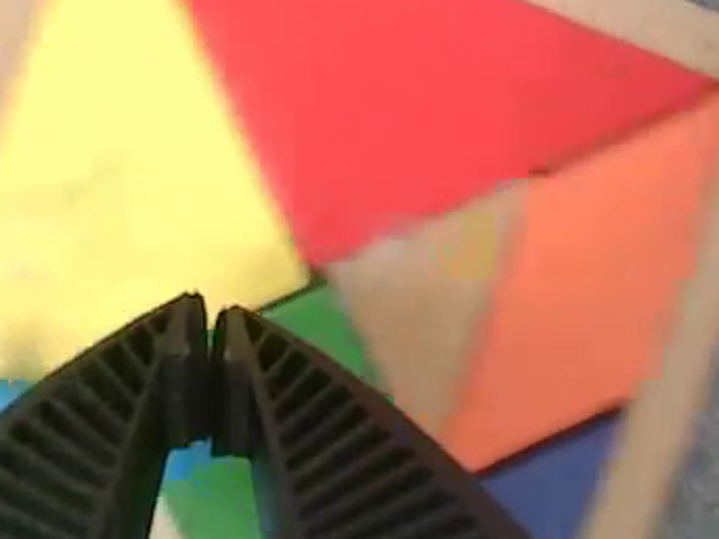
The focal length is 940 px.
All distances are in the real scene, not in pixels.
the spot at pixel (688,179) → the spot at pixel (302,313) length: 2.5 inches
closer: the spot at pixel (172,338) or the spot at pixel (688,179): the spot at pixel (172,338)
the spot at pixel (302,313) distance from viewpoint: 5.7 inches
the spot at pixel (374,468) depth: 3.9 inches
